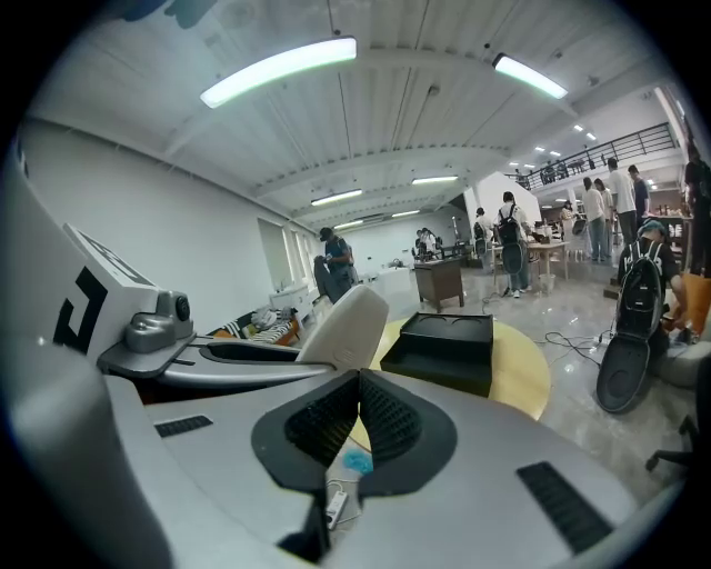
Prompt: Length of the straight line joining point [294, 336] and the container at [440, 347] in feet?
Response: 8.5

Prompt: Which is nearer to the camera, would you say: point [448, 245] or the container at [440, 347]?
Response: container at [440, 347]

Prompt: What's the z-distance of point [440, 305] from the camera in feet?
Response: 8.9

Prompt: Distance of point [393, 307] relative to point [396, 328] in feet?
Response: 8.6

Prompt: I'd like the distance from the camera to point [393, 307]. In feet, please.
Response: 10.7

Prompt: Could you estimate how far point [272, 320] is from the camera in feet?
Response: 7.6

